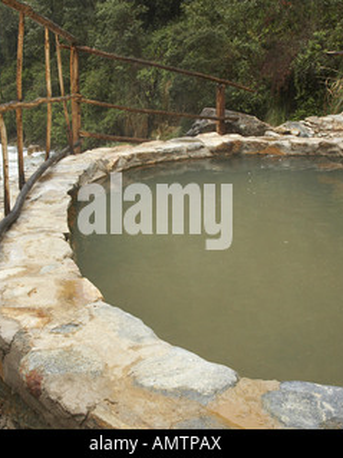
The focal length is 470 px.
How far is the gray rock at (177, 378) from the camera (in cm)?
135.8
